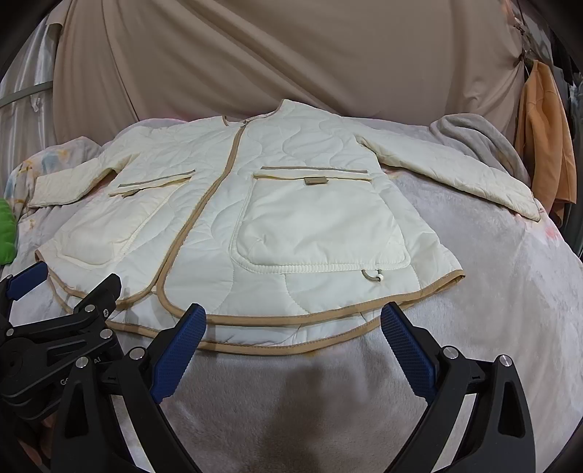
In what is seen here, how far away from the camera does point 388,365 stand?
115mm

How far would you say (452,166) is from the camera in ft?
1.118

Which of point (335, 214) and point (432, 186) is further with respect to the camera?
point (432, 186)

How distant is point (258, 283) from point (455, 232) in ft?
0.763

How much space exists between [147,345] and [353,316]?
0.142 metres

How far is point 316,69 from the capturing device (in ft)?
1.426

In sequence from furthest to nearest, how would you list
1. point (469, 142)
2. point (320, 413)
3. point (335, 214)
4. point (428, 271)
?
1. point (469, 142)
2. point (335, 214)
3. point (428, 271)
4. point (320, 413)

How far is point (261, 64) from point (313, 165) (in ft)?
1.223

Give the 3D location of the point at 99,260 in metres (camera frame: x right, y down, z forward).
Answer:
(-0.186, 0.014, 0.157)

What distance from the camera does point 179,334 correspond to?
0.082 meters

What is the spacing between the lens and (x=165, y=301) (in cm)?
13.2

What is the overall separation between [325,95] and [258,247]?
527 millimetres

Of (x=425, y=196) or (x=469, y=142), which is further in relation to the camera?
(x=469, y=142)

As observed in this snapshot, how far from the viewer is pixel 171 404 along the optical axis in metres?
0.095

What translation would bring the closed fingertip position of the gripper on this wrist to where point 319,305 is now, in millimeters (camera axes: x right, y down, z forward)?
(16, 0, 6)

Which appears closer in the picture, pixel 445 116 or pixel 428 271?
pixel 428 271

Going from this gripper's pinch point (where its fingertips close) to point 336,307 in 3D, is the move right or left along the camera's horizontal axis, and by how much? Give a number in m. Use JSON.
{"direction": "right", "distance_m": 0.027}

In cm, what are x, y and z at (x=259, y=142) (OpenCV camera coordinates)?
(-5.9, -18.6, 37.3)

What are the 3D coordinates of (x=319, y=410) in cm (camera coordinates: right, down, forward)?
(1.5, 9.0, 9.8)

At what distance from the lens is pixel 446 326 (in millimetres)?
131

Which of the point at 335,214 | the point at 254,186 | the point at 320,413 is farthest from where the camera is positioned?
the point at 254,186

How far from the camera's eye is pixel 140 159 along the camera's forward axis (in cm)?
36.3

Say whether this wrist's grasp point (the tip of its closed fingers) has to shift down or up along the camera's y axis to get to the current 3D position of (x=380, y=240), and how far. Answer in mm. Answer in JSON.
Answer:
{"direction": "up", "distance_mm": 41}

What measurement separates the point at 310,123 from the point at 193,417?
0.476 meters

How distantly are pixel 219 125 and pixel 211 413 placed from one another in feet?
1.883

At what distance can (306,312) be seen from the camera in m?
0.132

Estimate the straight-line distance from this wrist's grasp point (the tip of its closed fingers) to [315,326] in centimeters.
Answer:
1.9
